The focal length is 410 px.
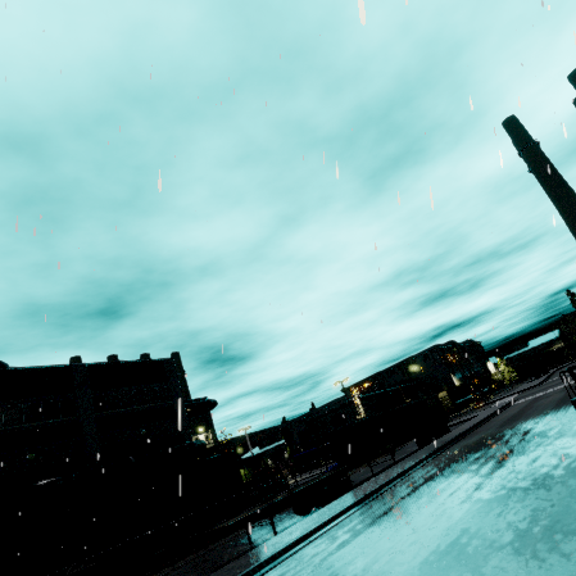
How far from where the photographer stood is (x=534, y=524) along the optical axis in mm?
8283

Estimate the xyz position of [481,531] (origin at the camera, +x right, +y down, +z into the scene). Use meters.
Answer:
(4.41, 5.48, 9.12)

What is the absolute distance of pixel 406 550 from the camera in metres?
10.00

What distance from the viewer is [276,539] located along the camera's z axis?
57.2 feet

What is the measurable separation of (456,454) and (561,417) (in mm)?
5809

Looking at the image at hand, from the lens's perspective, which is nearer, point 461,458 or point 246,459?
point 461,458

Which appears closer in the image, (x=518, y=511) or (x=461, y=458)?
(x=518, y=511)

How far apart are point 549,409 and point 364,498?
48.6ft

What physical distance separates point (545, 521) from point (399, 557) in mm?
3436

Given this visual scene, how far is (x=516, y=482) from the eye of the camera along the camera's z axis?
11901 mm

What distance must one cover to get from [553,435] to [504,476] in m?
5.32

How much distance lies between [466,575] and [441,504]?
6.22 metres

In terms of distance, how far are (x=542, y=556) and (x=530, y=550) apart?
399 millimetres

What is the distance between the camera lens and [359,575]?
9656mm

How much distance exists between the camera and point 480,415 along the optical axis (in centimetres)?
4216

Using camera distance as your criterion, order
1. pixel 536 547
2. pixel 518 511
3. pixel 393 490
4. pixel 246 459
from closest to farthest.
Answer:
pixel 536 547 < pixel 518 511 < pixel 393 490 < pixel 246 459

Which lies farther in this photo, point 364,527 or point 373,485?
point 373,485

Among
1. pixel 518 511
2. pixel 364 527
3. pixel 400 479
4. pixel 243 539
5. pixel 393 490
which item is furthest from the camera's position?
pixel 243 539

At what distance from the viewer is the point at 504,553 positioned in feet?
24.6

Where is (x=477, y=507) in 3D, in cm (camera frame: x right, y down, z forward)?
(526, 600, 1109)

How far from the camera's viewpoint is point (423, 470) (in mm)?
21914

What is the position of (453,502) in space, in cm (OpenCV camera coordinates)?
(525, 669, 1271)

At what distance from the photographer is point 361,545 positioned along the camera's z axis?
12.1 meters
